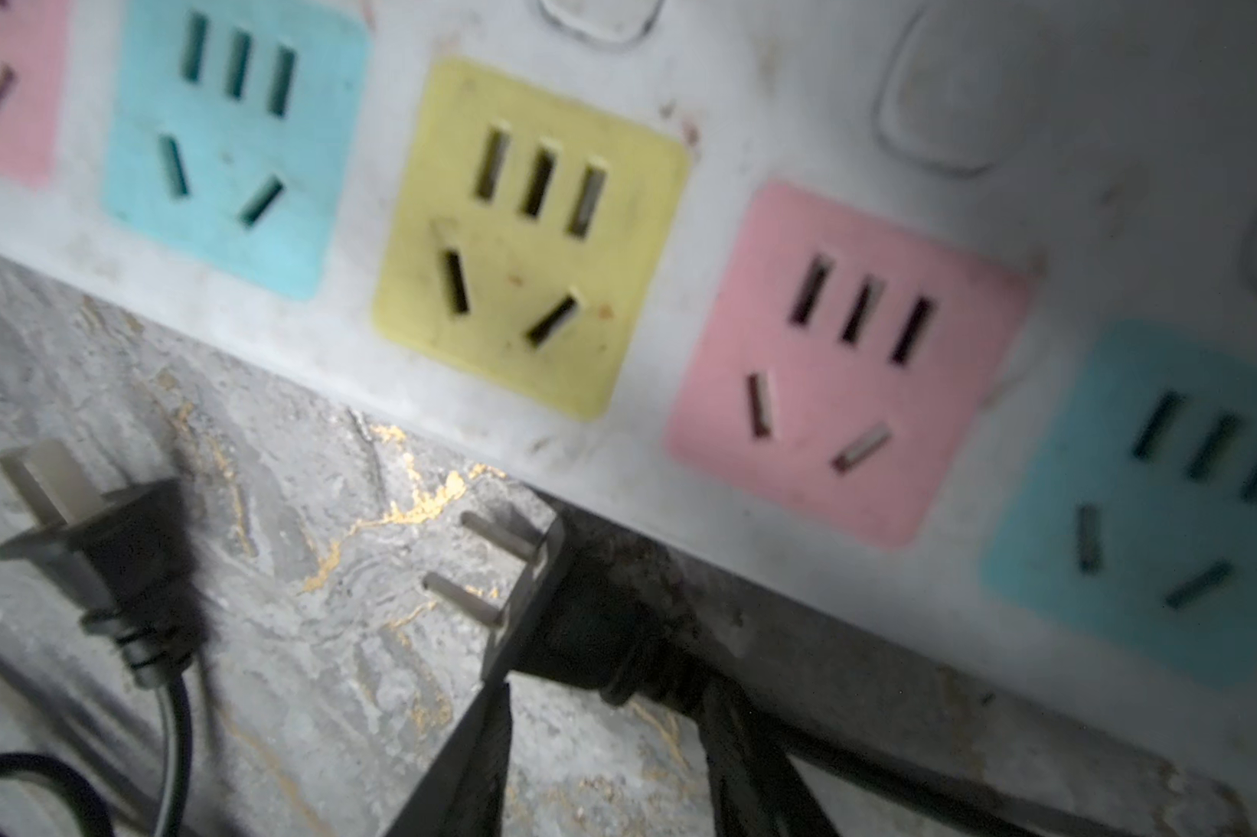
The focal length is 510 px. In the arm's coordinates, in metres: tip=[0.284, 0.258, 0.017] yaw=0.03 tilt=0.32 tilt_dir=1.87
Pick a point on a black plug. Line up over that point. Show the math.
Black plug: pixel (575, 600)
Spot straight below the gripper: (615, 710)
Offset right in the image ≈ -0.007 m
Offset up in the image ≈ 0.021 m
Image right, in the arm's axes = (cos(yaw), sin(yaw)) = (cos(0.03), sin(0.03)) = (1.000, 0.030)
Image up, in the arm's axes = (-sin(yaw), cos(yaw)) = (-0.030, 1.000)
Move = offset right · image right + offset up · image up = -0.007 · (1.000, 0.030) + 0.021 · (-0.030, 1.000) = (-0.008, 0.021) m
Target = tip + move = (0.284, 0.258) + (-0.008, 0.021) = (0.276, 0.279) m
Length of the move = √((-0.008)² + 0.021²) = 0.022 m
Lined up already (within 0.02 m)? 0.022 ≥ 0.02, so no
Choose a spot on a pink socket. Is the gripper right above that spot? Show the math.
Pink socket: pixel (847, 359)
Spot straight below the gripper: (615, 710)
Offset right in the image ≈ 0.030 m
Offset up in the image ≈ 0.062 m
Image right, in the arm's axes = (cos(yaw), sin(yaw)) = (cos(0.03), sin(0.03)) = (1.000, 0.030)
Image up, in the arm's axes = (-sin(yaw), cos(yaw)) = (-0.030, 1.000)
Move = offset right · image right + offset up · image up = 0.030 · (1.000, 0.030) + 0.062 · (-0.030, 1.000) = (0.028, 0.063) m
Target = tip + move = (0.284, 0.258) + (0.028, 0.063) = (0.312, 0.321) m
Length of the move = √(0.028² + 0.063²) = 0.069 m
Lined up (within 0.02 m)? 0.069 ≥ 0.02, so no
